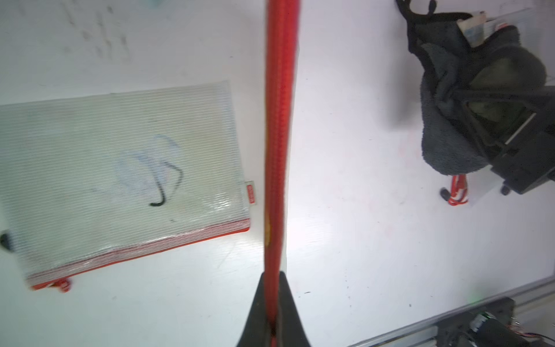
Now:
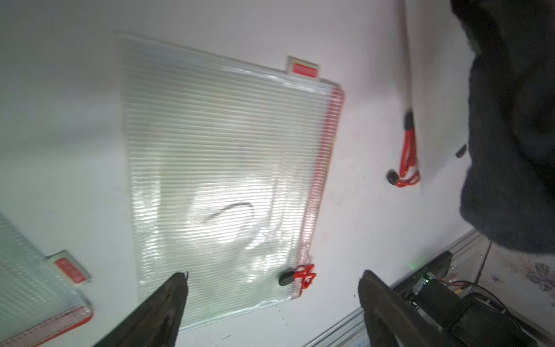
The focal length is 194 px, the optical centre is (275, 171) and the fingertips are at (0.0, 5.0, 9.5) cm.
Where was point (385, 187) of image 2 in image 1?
[438, 200]
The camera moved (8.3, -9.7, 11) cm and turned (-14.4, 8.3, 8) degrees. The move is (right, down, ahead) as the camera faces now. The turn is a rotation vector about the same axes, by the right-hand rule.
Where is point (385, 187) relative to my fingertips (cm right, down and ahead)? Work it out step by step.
Same point in image 1: (438, 200)
Lens distortion: small
With the camera's turn undone = (438, 200) rotated by (14.4, -8.3, -8) degrees = (395, 132)
Disparity in y = 132 - 187 = -55 px
Pixels from centre = 132 - 171 = -39 px
Depth = (focal length * move down - pixels from centre * move ahead) / disparity = (194 * (-9.7) - (-39) * 11) / (-55) = (-1881.8 - (-429)) / (-55) = -1452.8 / (-55) = 26.4 cm
Right of the camera: about 15.0 cm
Down from the camera: about 2.0 cm
Offset = (right, down, depth) - fingertips = (15.0, 2.0, 26.4) - (0.0, 5.0, 9.5) = (15.0, -3.0, 16.9) cm
Between the fingers? no
